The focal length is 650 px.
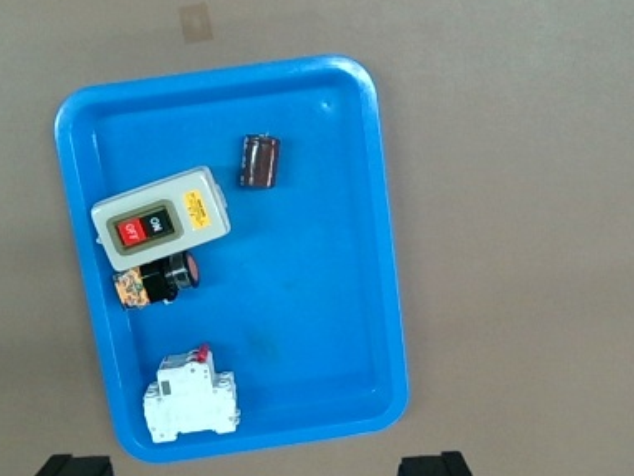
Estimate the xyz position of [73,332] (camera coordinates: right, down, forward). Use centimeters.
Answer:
(-22.0, 8.5, 57.2)

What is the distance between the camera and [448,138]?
0.567 m

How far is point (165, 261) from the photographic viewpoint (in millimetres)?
535

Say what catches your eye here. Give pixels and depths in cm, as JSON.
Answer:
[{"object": "blue tray", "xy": [326, 339], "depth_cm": 59.2}]

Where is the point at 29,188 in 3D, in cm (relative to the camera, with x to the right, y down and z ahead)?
(-24.9, -4.3, 54.6)

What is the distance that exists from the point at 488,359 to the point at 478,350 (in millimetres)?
13

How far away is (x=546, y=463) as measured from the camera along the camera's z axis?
0.632 meters

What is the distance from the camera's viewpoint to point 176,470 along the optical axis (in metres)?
0.603

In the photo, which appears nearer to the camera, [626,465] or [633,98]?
[633,98]

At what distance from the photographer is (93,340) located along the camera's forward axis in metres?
0.575

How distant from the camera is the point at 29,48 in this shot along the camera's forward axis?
527 mm

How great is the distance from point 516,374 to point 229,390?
0.889 ft

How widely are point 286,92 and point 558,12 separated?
0.795 ft

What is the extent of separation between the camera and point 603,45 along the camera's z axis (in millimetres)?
563

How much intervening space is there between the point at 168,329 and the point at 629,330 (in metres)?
0.432

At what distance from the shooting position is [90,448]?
593mm

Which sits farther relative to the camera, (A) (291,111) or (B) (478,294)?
(B) (478,294)
